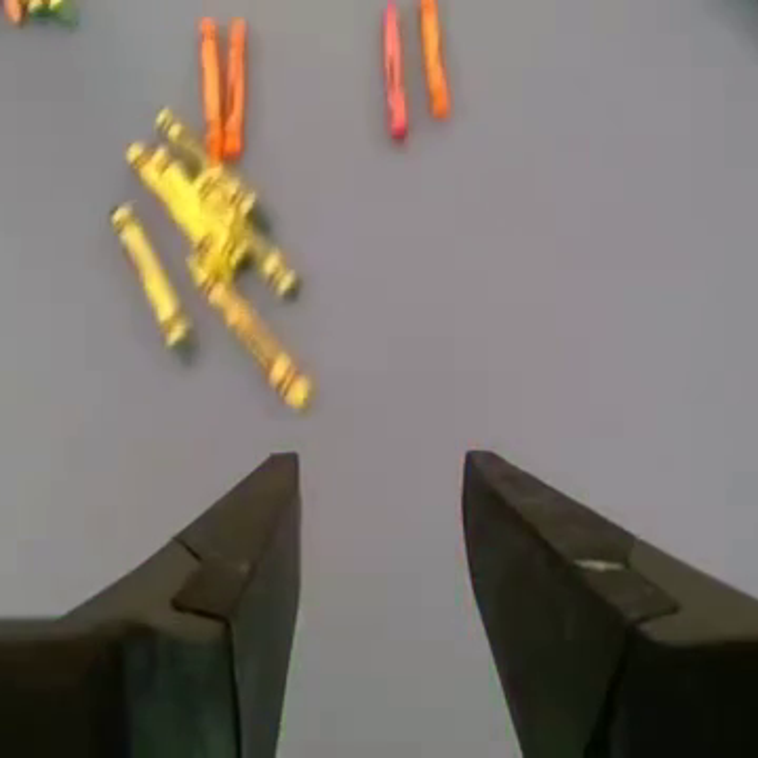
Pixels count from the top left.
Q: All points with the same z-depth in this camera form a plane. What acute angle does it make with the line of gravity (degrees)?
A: 69°
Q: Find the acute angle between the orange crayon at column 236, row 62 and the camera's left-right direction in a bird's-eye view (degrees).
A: 86°
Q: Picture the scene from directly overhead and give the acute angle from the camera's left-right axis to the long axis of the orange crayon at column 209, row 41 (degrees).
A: 82°
